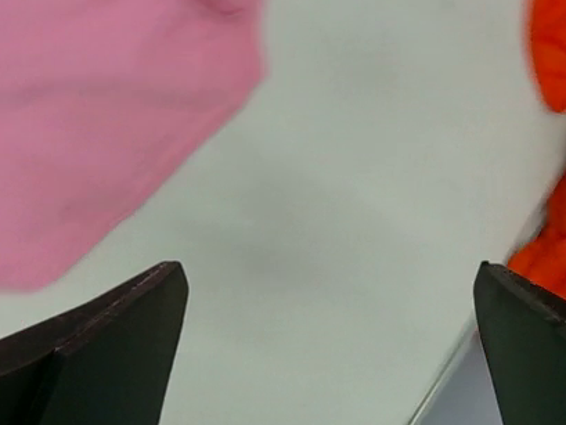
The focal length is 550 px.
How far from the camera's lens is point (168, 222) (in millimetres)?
357

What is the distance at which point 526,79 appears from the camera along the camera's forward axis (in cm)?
41.0

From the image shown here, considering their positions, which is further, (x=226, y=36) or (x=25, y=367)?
(x=226, y=36)

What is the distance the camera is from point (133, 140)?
1.101 ft

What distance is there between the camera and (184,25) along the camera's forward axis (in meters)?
0.33

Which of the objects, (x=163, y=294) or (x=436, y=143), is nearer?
(x=163, y=294)

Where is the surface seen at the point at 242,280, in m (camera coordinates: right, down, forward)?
(-0.027, 0.047, 0.385)

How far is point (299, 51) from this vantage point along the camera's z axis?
1.150 feet

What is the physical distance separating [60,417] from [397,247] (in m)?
0.35

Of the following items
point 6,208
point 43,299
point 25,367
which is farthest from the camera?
point 43,299

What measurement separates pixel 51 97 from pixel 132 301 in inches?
9.42

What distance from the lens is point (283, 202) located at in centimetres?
37.8

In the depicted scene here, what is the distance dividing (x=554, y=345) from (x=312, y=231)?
30.1cm

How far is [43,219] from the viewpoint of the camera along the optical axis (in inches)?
13.10

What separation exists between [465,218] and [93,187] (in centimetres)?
27.8

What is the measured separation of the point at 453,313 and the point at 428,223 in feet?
0.29

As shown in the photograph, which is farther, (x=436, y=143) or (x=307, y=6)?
(x=436, y=143)

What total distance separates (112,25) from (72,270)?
5.89 inches

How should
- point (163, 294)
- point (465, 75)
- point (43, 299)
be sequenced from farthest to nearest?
point (465, 75) > point (43, 299) > point (163, 294)

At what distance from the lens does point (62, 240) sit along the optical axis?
0.34 metres

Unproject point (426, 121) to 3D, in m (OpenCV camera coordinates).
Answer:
(0.106, -0.067, 0.394)

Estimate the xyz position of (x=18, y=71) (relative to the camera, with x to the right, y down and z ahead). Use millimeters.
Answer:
(-144, -77, 306)

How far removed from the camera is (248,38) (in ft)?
1.11
